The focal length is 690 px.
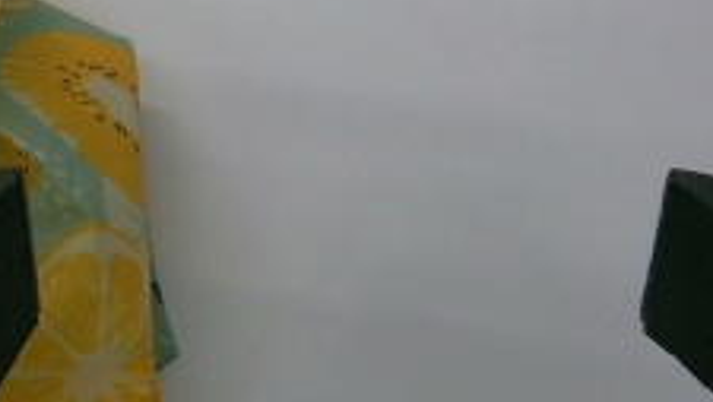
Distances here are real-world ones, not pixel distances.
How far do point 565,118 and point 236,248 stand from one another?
0.334 feet

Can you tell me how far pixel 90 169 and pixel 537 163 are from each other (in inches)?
4.81

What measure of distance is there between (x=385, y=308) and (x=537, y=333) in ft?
0.116

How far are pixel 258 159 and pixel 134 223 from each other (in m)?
0.061

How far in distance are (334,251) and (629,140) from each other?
92 millimetres

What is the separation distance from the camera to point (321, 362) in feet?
0.515

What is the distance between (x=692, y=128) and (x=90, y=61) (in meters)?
0.166

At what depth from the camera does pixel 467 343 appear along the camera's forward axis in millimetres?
164

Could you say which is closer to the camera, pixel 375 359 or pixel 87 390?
pixel 87 390

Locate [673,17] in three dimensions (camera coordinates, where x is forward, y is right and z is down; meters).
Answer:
(0.231, 0.102, -0.060)

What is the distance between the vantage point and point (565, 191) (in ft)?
0.624

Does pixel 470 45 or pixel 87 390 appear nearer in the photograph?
pixel 87 390

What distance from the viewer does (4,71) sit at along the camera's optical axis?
0.409 feet

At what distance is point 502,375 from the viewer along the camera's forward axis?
16.1 cm

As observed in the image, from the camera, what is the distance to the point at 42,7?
15.0cm

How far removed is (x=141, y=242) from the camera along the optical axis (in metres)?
0.126

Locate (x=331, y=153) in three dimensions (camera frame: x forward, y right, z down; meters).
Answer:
(0.187, -0.007, -0.013)

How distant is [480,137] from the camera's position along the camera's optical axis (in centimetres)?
19.6

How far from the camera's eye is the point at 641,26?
227 mm

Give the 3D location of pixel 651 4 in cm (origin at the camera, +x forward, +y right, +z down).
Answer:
(23.4, 9.6, -6.5)

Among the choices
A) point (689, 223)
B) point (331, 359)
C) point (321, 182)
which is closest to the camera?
point (689, 223)

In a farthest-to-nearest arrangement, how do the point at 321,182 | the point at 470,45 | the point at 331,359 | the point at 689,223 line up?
the point at 470,45
the point at 321,182
the point at 331,359
the point at 689,223

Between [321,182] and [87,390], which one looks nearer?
[87,390]
